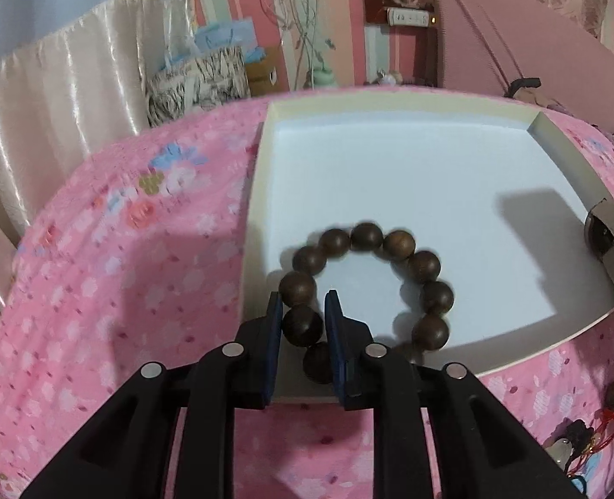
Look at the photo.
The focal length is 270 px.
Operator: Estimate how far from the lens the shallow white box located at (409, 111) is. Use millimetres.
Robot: 222 mm
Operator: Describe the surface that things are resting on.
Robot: Pink floral fabric
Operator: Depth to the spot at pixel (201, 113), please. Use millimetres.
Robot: 290 mm
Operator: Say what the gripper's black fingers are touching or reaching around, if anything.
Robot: Round dark brown beads
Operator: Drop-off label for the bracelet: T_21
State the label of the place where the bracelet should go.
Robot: The bracelet should go to T_21.
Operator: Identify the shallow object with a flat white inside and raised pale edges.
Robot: It is a shallow white box or tray.
